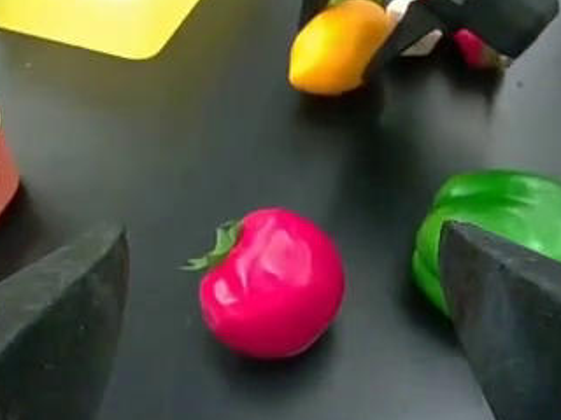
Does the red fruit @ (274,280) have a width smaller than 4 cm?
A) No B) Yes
A) No
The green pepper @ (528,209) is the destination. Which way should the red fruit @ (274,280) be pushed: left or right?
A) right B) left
A) right
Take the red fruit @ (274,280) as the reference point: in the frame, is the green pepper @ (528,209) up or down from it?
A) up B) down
A) up
